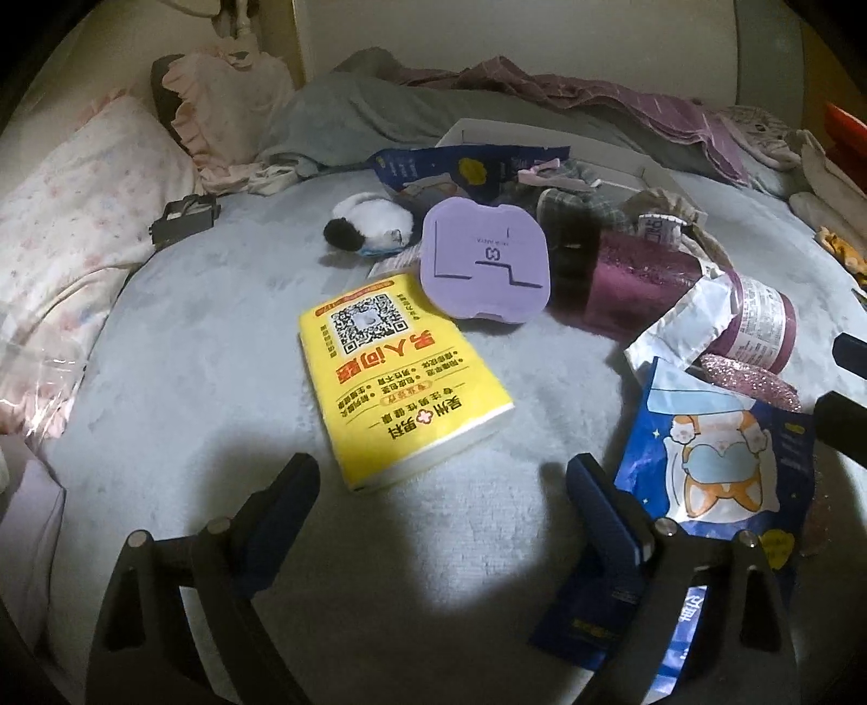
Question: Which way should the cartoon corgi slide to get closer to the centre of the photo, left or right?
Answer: Left

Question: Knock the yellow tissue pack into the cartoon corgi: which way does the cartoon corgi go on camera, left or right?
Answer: Right

